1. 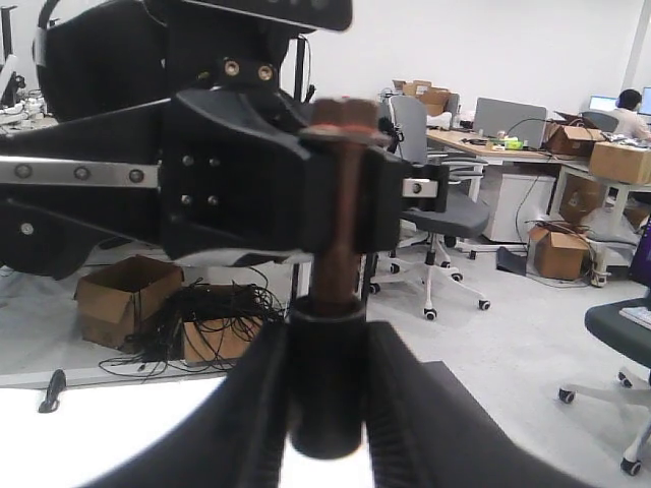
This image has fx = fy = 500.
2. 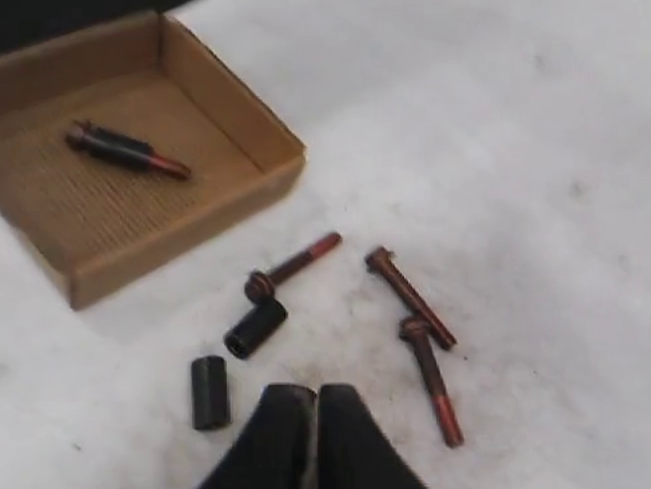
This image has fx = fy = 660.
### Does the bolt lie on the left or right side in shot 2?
right

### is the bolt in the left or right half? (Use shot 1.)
left

